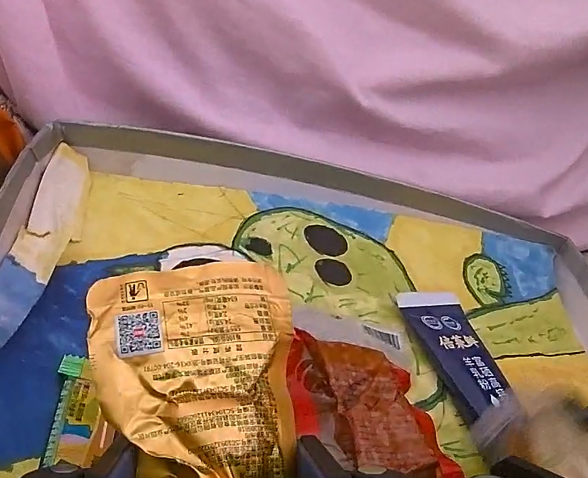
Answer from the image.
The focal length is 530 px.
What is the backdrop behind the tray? draped pink fabric
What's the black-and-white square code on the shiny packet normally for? scanning with a phone
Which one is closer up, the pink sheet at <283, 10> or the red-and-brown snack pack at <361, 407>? The red-and-brown snack pack.
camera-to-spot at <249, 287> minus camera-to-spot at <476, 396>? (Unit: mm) -77 mm.
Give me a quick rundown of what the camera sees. Several packaged items, including a gold foil packet, a red see-through pack and a dark blue sachet, lie in a shallow tray with a painted cartoon-like picture inside. Pink fabric hangs behind it. Dark gripper parts show along the bottom edge, and there's a blurry tan shape at the lower right.
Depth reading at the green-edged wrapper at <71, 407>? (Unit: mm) 160 mm.
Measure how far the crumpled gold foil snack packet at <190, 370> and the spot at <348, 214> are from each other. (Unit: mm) 196 mm.
